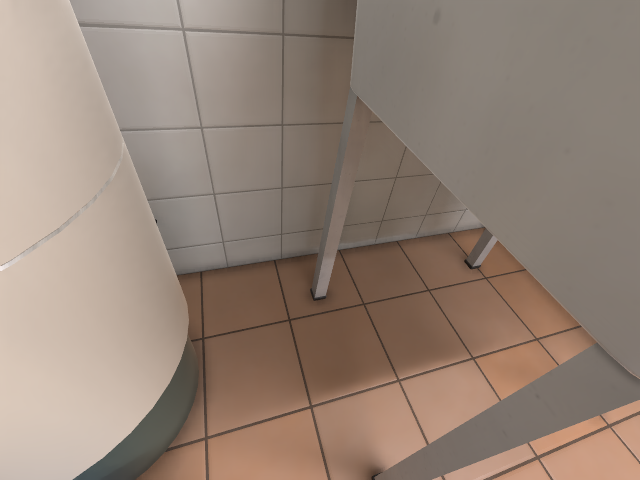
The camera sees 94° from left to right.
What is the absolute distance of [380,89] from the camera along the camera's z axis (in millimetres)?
331

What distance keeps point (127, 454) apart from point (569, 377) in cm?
54.8

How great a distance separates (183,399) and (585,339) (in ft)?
3.163

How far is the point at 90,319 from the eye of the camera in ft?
0.847

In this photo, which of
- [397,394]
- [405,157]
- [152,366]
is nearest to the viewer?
[152,366]

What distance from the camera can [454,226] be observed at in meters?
1.006

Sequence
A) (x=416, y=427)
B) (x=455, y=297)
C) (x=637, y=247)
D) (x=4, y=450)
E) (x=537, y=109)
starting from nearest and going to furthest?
1. (x=637, y=247)
2. (x=537, y=109)
3. (x=4, y=450)
4. (x=416, y=427)
5. (x=455, y=297)

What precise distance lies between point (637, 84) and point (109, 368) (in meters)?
0.433

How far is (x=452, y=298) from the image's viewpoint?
826mm

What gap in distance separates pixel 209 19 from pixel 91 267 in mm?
401

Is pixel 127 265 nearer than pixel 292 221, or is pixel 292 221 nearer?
pixel 127 265

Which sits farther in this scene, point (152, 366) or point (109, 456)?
point (109, 456)

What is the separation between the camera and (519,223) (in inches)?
7.60

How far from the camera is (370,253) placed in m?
0.917

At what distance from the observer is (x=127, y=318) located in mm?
302

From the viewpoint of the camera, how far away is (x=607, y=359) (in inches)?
6.68

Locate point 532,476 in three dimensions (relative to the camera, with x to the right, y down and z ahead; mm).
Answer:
(394, 439, 553)

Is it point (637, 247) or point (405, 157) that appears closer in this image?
point (637, 247)

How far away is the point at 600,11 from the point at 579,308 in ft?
0.478

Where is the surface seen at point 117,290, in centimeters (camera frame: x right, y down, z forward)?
(-19.1, 4.8, 28.0)

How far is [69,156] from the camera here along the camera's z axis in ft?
0.683

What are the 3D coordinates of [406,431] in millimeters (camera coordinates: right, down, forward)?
(170, 376, 584)

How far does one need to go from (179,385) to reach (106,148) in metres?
0.414
